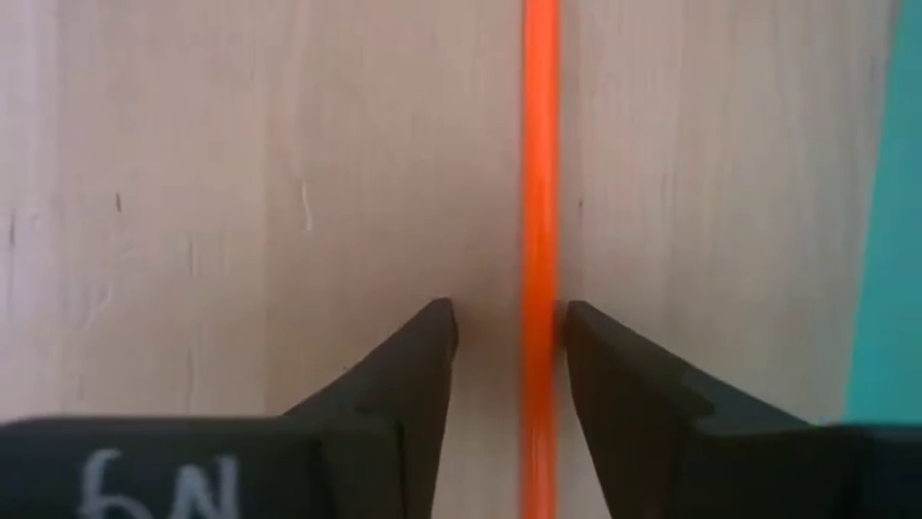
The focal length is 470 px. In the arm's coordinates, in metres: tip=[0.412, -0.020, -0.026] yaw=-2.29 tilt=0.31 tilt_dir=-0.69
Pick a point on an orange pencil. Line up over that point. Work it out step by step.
Orange pencil: pixel (542, 495)
Where the gripper would land: (505, 336)
Error right in the image ~ 0.007 m
Error up in the image ~ -0.030 m
Image right, in the arm's axes = (cos(yaw), sin(yaw)) = (cos(-2.29), sin(-2.29)) = (-0.659, -0.752)
Image up, in the arm's axes = (-sin(yaw), cos(yaw)) = (0.752, -0.659)
Move = error right * image right + error up * image up = 0.007 * (-0.659, -0.752) + (-0.030) * (0.752, -0.659) = (-0.027, 0.015) m
Goal = tip + move = (0.412, -0.020) + (-0.027, 0.015) = (0.385, -0.005) m
Distance to move = sqrt((-0.027)**2 + 0.015**2) = 0.031 m
Lined up before moving (within 0.02 m)? 0.031 >= 0.02, so no
